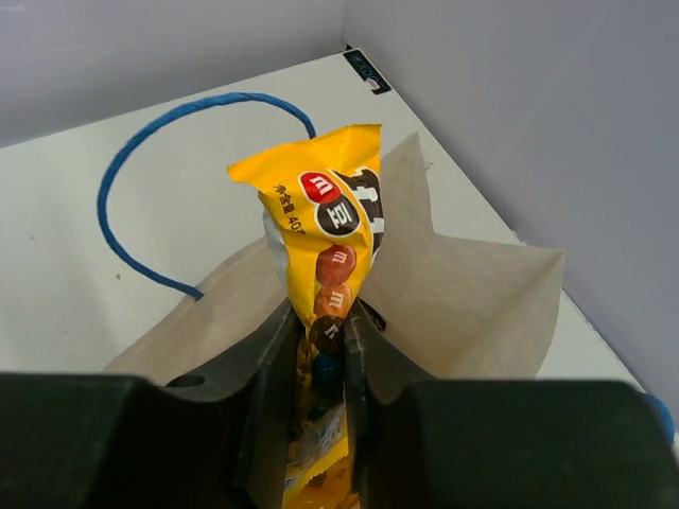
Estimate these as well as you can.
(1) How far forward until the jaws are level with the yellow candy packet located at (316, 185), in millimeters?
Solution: ~14 mm
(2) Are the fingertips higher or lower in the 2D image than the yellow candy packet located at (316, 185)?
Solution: Lower
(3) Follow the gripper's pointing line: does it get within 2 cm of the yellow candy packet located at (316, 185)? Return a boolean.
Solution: False
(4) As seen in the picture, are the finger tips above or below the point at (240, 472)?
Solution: Above
